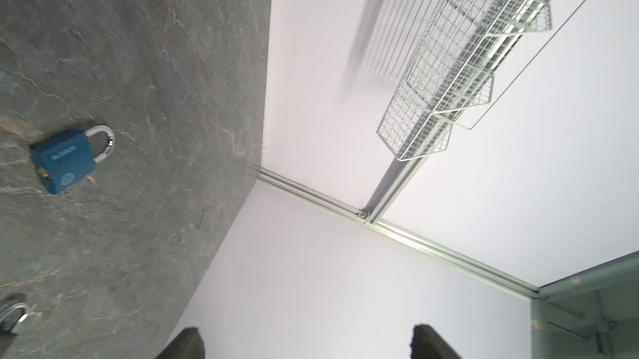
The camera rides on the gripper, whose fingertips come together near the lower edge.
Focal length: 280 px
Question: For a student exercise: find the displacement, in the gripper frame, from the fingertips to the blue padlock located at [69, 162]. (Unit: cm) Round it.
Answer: 17 centimeters left, 0 centimeters up and 14 centimeters forward, relative to the hand.

